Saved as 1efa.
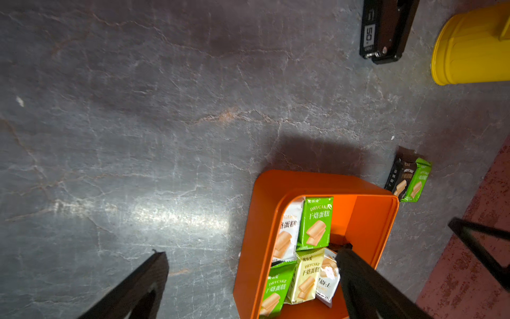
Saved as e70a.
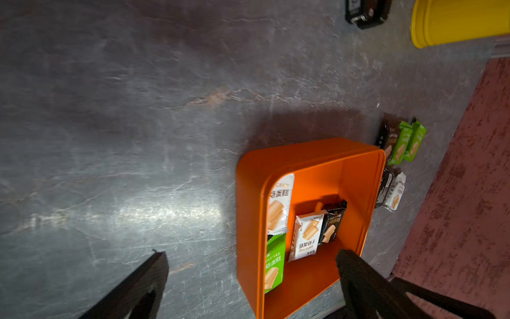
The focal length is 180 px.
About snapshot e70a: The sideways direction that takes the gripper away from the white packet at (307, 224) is left.
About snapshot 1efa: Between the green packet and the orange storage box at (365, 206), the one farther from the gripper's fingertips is the orange storage box.
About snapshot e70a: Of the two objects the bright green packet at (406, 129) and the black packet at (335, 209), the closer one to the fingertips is the black packet.
